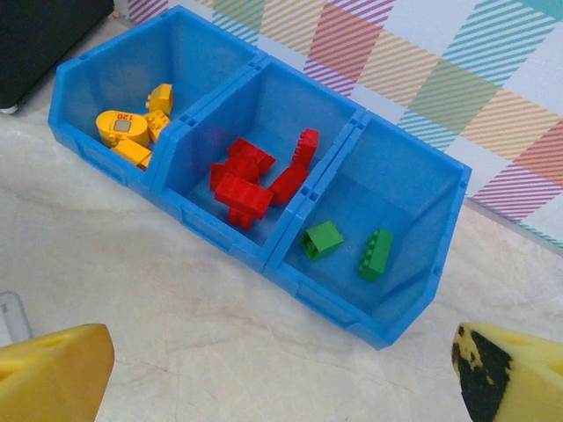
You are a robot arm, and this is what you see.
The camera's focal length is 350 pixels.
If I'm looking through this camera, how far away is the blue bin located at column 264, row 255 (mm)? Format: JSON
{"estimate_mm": 370}

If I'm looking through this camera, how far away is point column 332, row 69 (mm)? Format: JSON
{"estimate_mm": 538}

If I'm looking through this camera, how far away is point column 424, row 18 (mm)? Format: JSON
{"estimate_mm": 436}

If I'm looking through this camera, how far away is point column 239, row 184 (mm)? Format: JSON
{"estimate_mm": 413}

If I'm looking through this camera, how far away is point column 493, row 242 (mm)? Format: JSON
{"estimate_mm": 527}

